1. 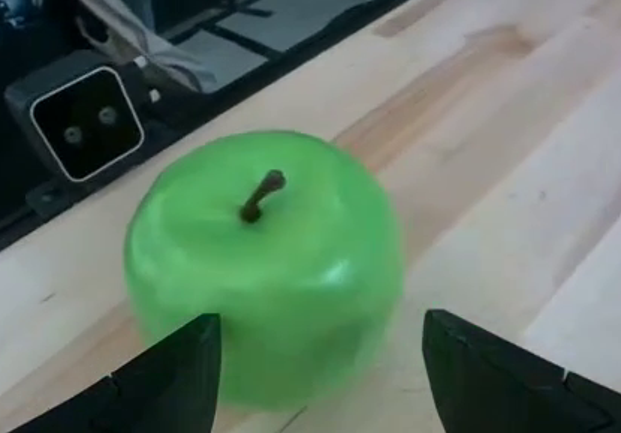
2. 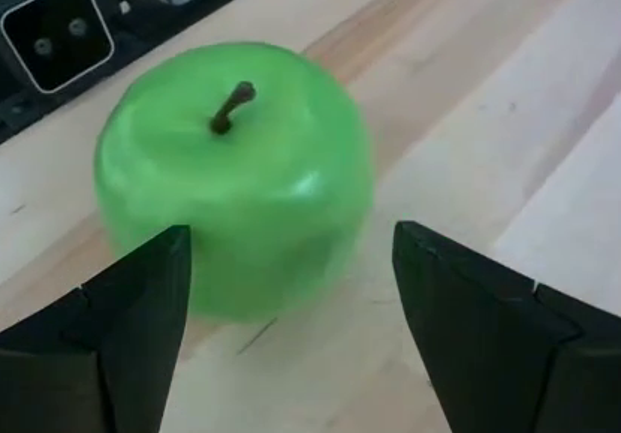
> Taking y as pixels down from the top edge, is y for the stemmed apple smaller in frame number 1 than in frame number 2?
No.
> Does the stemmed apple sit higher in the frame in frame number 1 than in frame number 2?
No.
